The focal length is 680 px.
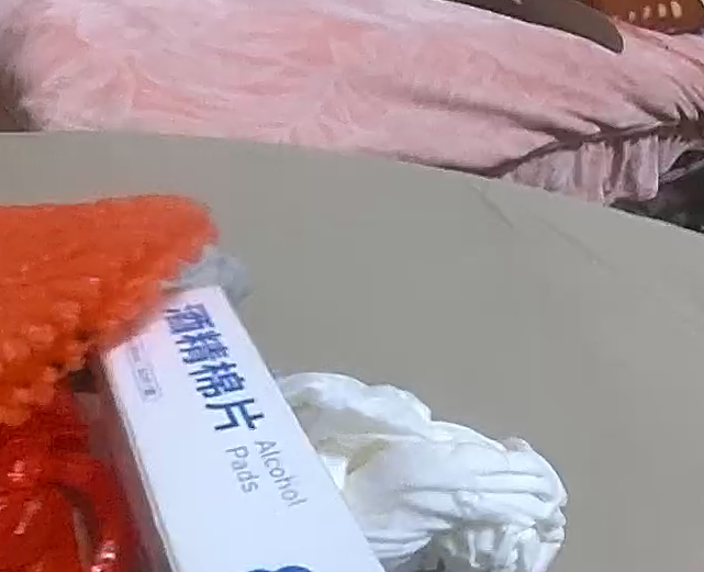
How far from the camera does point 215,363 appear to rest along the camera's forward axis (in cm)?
13.2

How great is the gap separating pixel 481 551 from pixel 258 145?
0.968ft

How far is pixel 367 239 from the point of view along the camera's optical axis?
11.79 inches

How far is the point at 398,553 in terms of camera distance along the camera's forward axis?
0.122 meters

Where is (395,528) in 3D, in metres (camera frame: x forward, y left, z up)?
(0.123, -0.009, -0.046)

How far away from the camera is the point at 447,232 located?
0.318 meters

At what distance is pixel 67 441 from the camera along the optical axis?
14.8cm

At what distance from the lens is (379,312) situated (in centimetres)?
25.4

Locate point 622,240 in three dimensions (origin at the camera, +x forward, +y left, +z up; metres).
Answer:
(0.352, -0.149, 0.029)

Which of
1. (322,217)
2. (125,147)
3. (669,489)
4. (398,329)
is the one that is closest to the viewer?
(669,489)

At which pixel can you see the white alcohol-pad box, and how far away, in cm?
(260,523), 10.1 cm

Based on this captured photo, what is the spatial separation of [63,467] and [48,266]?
4.9 centimetres

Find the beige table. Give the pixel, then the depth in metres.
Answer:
(501, 282), 0.287 metres

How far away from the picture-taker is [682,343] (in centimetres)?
27.4

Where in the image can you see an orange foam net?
(18, 282)

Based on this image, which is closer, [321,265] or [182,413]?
[182,413]

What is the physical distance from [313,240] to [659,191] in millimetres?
1070

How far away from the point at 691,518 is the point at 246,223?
0.216 m

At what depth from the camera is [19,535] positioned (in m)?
0.125

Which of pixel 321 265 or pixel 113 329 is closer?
pixel 113 329
